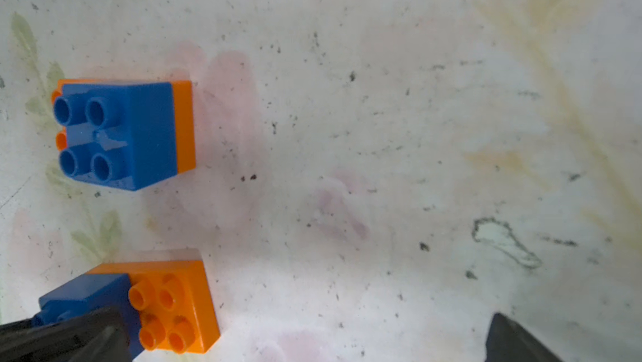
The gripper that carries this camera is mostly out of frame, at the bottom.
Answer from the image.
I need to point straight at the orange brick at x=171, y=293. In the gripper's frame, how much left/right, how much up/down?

Left 5.2 cm, then down 2.8 cm.

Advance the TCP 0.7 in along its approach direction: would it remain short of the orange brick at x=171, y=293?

Yes.

